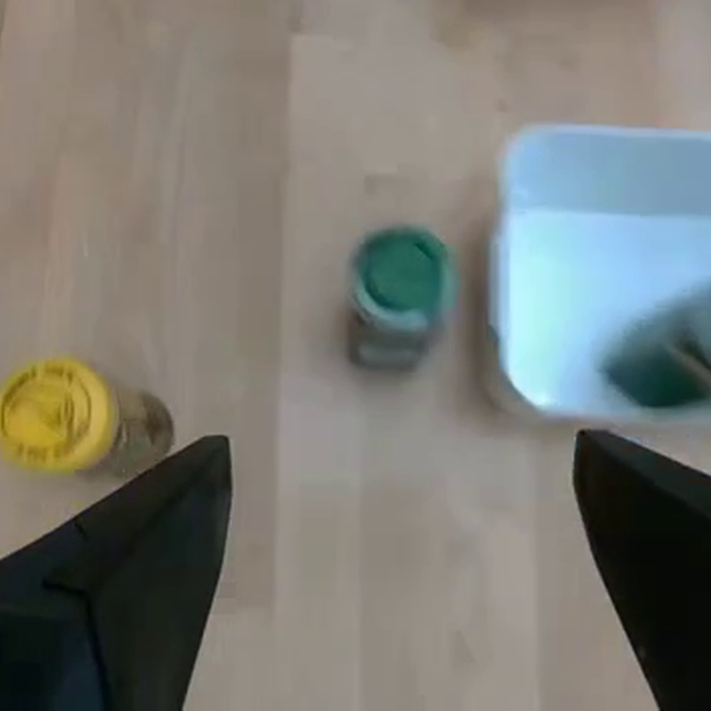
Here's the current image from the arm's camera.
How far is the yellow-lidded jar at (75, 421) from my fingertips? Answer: About 0.188m.
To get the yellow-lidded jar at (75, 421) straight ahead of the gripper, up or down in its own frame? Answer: Down.
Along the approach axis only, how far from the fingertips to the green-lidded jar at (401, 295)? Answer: About 0.165m.
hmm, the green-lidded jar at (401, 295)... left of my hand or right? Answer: Right.
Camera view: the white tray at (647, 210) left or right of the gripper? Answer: Right.
